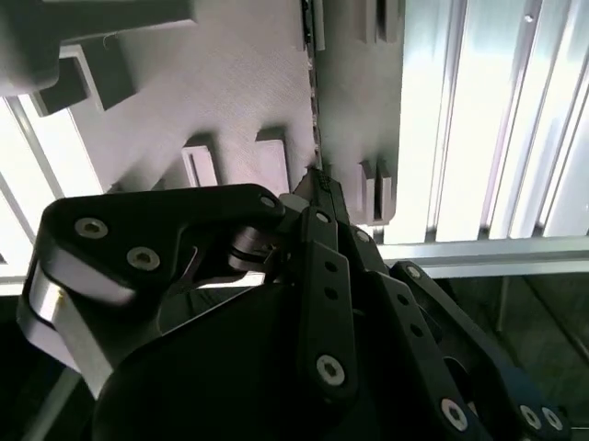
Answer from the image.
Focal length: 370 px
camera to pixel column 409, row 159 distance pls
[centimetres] Roughly 24.3 centimetres from the viewpoint.
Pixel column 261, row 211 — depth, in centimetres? It's 11.0 centimetres away.
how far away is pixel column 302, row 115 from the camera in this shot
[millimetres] The depth is 226 millimetres.
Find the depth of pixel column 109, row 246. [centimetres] It's 7.5 centimetres away.
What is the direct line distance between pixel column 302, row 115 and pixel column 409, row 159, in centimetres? I'd say 7.8 centimetres.
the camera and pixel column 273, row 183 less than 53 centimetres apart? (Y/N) Y
